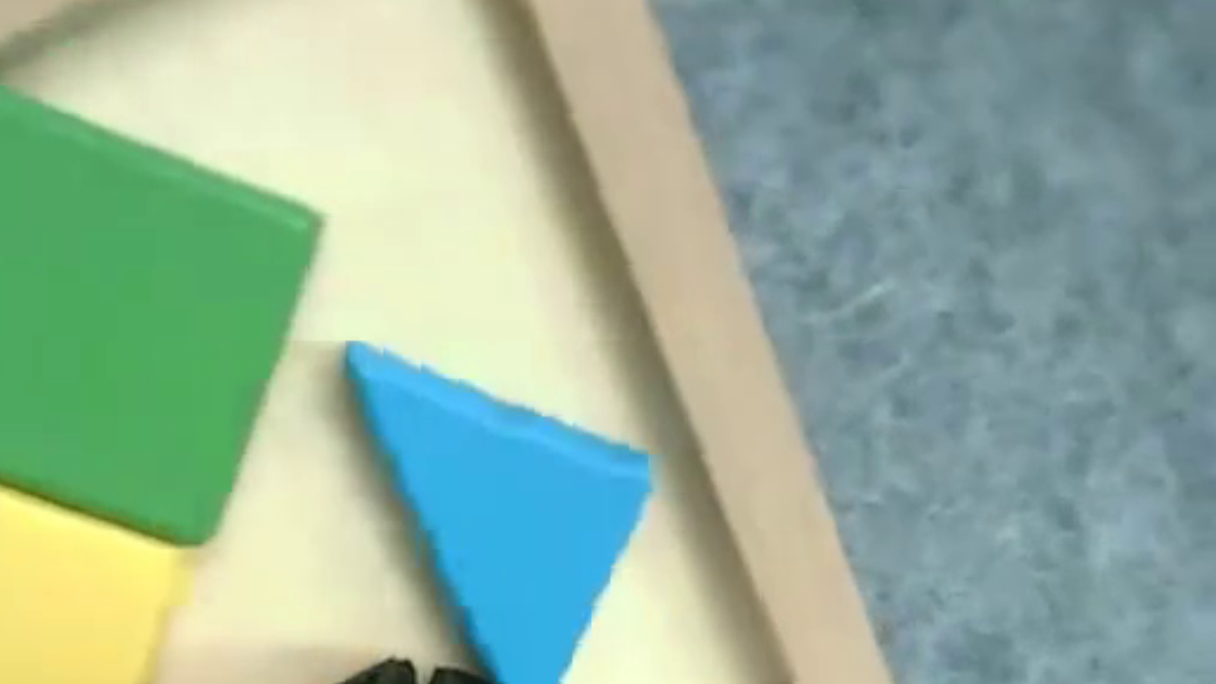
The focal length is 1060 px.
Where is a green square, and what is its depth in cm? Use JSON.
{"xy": [93, 315], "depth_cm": 10.1}
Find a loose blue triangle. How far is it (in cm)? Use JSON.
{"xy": [507, 517], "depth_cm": 10.8}
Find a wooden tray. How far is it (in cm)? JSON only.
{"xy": [722, 396], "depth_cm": 10.7}
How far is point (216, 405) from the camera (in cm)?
10.4
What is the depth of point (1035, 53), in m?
0.106
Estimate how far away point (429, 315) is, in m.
0.109
